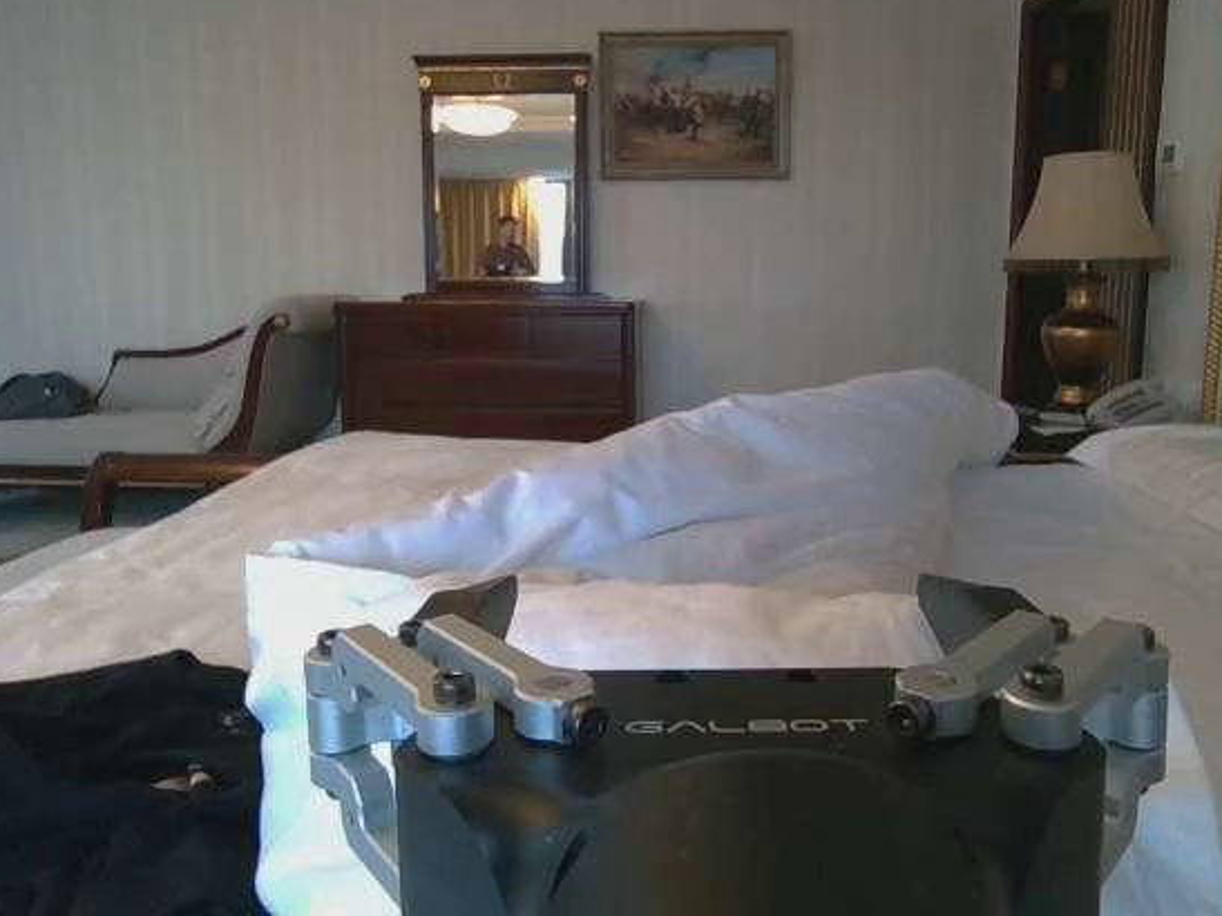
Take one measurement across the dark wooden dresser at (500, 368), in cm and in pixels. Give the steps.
Physical size ~ 108.7 cm
Endpoints: (340, 368), (635, 368)
Size in pixels = 635 - 340 = 295 px
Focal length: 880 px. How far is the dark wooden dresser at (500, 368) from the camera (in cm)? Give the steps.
Distance from the camera = focal length * physical size / size in pixels = 880 * 108.7 / 295 = 324.3 cm
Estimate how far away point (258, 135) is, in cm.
354.6
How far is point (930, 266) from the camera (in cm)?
353.5
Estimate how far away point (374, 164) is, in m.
3.549
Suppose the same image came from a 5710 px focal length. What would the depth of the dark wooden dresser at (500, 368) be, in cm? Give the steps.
Distance from the camera = focal length * physical size / size in pixels = 5710 * 108.7 / 295 = 2104.0 cm
